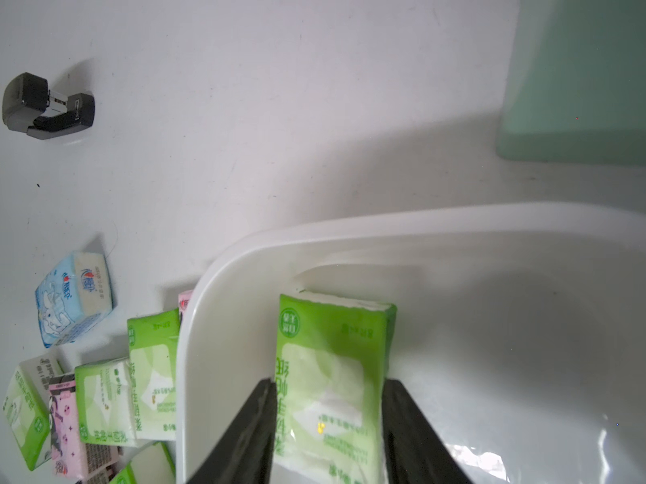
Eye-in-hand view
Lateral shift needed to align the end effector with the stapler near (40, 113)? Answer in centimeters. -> Something like 24.4 centimetres left.
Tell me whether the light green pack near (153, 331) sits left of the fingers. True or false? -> true
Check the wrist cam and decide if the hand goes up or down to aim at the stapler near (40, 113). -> It's up.
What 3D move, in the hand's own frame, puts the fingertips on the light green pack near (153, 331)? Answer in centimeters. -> Shift 10.5 centimetres left, 3.4 centimetres down and 6.3 centimetres forward.
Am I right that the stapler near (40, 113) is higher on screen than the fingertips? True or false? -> True.
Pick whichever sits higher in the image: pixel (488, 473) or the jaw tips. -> In the image, the jaw tips appear higher than pixel (488, 473).
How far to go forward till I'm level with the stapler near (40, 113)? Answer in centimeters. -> 18.9 centimetres more.
